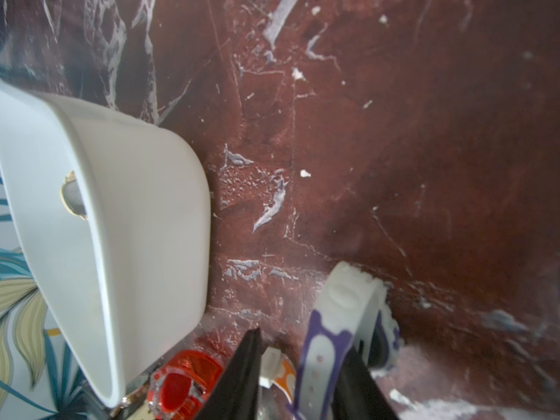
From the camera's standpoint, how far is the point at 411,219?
8.5cm

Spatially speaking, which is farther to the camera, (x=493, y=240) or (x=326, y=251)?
(x=326, y=251)

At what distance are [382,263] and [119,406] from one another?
0.30 metres

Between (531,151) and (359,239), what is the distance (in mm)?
58

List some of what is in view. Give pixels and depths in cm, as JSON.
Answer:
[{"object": "storage box", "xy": [127, 218], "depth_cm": 10.3}, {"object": "purple-and-white watch", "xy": [322, 345], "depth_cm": 7.5}]

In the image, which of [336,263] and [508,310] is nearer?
[508,310]

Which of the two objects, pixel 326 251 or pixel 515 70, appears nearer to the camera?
pixel 515 70

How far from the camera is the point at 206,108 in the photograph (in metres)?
0.14

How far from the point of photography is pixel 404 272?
0.294 feet

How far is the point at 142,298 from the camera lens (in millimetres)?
119

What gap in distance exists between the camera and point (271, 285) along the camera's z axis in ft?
0.45

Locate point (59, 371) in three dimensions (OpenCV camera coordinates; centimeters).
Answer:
(-54.8, 37.5, 62.7)

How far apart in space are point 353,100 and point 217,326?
17.0 cm

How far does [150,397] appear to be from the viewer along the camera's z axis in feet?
0.64

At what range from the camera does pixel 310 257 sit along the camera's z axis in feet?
0.38

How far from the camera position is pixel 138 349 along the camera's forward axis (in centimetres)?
12.7

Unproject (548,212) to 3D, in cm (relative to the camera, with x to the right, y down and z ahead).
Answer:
(7.6, 0.1, 6.2)

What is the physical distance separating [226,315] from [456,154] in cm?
16.1
